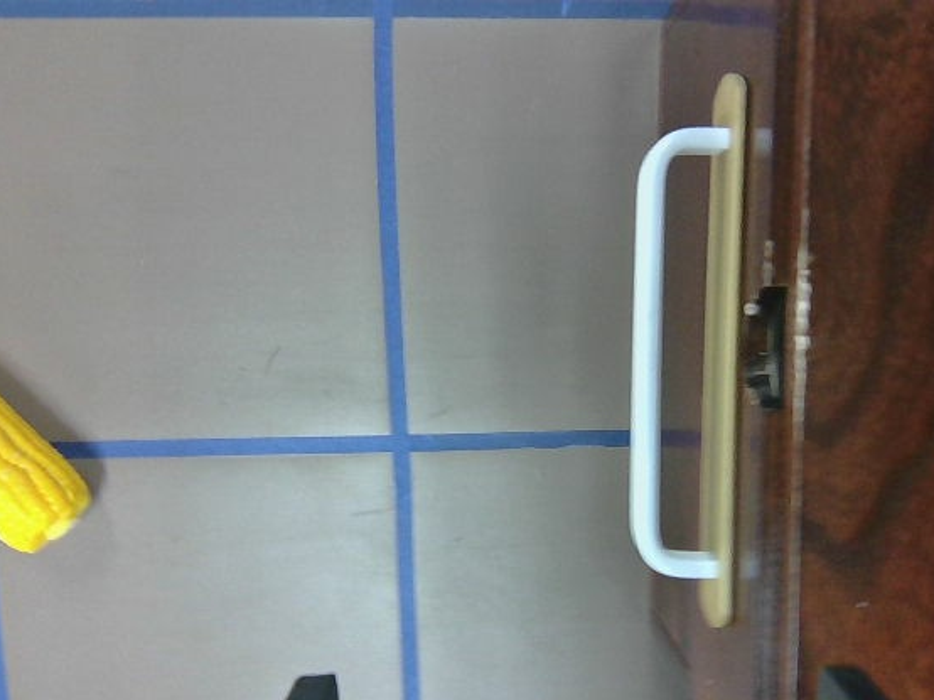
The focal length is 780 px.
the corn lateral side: Left
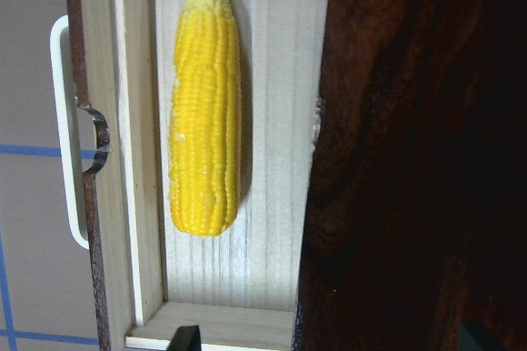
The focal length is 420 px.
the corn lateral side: Left
